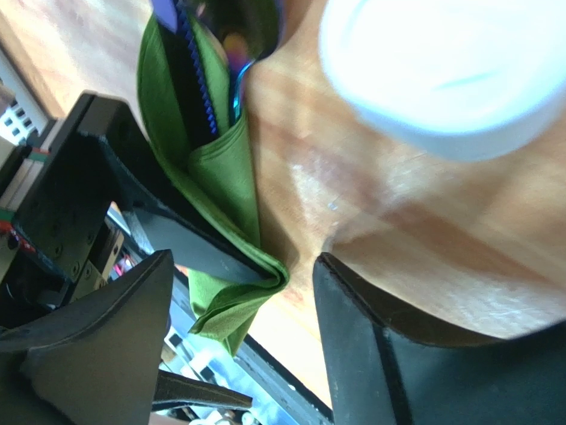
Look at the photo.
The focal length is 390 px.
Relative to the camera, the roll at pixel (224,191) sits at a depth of 15.0 cm.
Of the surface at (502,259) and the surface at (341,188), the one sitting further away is the surface at (341,188).
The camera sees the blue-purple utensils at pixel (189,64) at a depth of 11.3 cm.
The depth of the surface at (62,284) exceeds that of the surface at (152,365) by 3.4 cm.
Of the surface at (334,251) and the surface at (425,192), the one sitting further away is the surface at (334,251).
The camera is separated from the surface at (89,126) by 12.8 cm.
